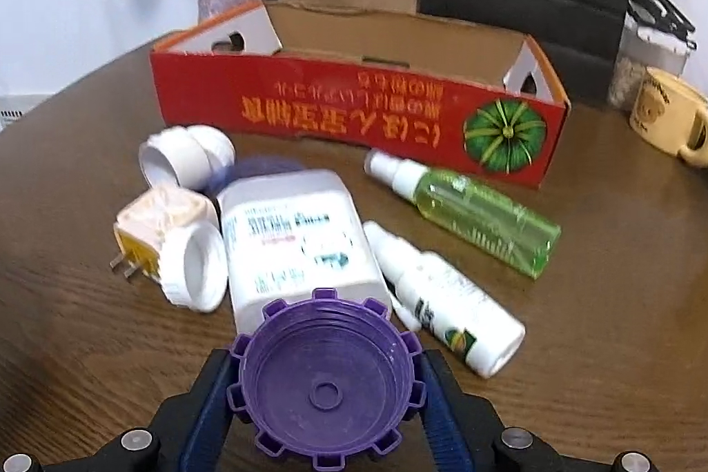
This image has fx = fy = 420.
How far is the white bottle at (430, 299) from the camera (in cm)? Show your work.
True size ≈ 2.8 cm
Opposite edges: (415, 317), (456, 270)
Size in pixels = √((456 − 415)² + (317 − 270)²) = 62 px
Depth = focal length × true size / size in pixels = 420 × 2.8 / 62 = 19.0 cm
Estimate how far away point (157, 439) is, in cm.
7.2
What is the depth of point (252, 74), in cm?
29.3
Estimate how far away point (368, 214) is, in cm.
25.8
